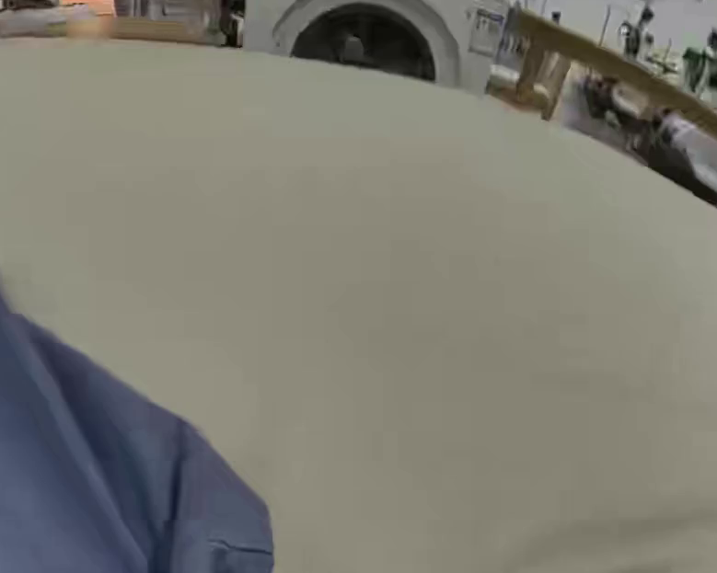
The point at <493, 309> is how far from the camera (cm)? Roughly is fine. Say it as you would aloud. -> Twenty-seven centimetres
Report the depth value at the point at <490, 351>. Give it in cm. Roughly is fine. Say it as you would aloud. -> Twenty-four centimetres
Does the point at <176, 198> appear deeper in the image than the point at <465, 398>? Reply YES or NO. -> YES
